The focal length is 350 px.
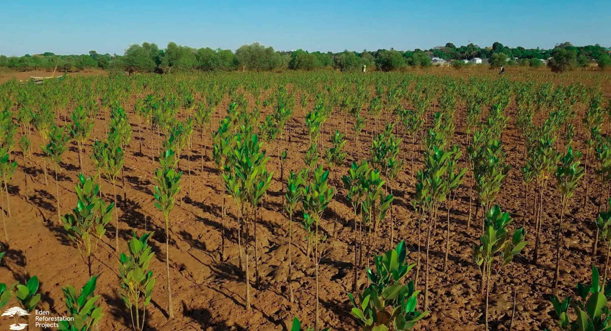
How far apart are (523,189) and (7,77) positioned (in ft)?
226

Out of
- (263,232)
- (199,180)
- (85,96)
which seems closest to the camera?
(263,232)

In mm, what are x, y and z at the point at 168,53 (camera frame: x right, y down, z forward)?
(-25888, -21291, 66875)

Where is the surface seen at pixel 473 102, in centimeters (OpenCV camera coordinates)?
(882, -332, 1848)

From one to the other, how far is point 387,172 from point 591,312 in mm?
6375

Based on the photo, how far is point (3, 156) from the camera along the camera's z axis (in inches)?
309

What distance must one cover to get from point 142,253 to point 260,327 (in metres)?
2.15

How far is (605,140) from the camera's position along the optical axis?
10922mm

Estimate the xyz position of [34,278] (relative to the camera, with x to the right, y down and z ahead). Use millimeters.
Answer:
(-2660, 1110, 3463)

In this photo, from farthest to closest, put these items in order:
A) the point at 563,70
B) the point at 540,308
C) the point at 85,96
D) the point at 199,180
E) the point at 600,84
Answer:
the point at 563,70 → the point at 600,84 → the point at 85,96 → the point at 199,180 → the point at 540,308

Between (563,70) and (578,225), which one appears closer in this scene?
(578,225)

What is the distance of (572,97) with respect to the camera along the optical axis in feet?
65.8

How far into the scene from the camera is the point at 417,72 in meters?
64.0

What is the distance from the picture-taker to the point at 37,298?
3498 millimetres

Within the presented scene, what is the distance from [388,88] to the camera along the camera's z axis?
2964 cm

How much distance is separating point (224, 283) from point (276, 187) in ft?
16.4

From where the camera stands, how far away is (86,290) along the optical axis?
3463 mm

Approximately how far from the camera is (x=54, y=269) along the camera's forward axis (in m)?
7.00

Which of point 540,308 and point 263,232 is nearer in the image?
point 540,308

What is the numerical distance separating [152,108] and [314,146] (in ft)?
30.6

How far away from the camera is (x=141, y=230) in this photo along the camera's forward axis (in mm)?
8516

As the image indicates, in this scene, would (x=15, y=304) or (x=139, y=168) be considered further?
(x=139, y=168)

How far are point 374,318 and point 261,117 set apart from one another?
67.9ft
